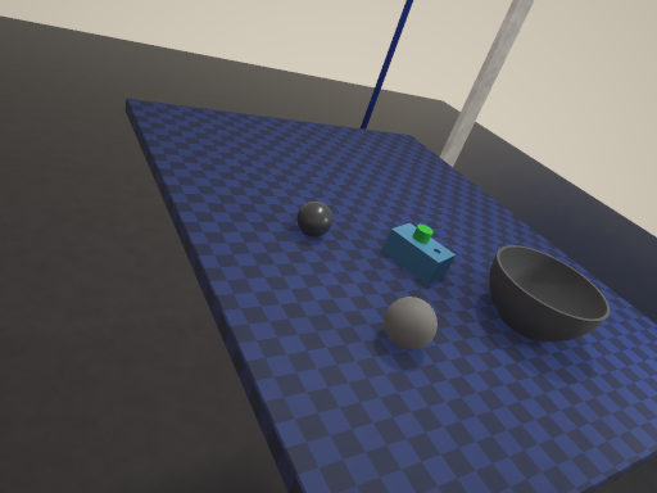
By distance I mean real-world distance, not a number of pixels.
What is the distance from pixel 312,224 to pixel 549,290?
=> 16.2 inches
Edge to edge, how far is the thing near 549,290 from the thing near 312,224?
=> 10.1 inches
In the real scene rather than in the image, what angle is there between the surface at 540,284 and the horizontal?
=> 61 degrees
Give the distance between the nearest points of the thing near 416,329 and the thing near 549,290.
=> 5.5 inches
